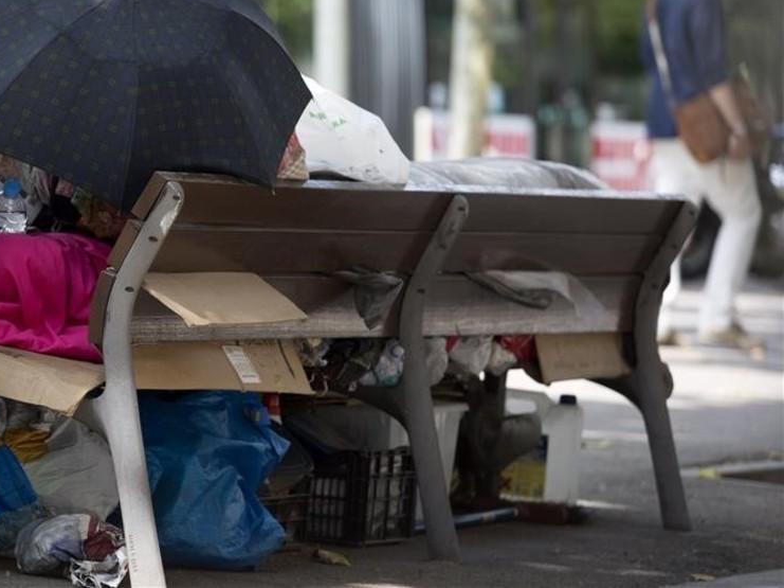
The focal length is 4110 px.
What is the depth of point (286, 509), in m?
12.155
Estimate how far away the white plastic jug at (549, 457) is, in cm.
1380.1
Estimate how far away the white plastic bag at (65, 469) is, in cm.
1073.0
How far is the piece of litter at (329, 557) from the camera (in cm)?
1169.6
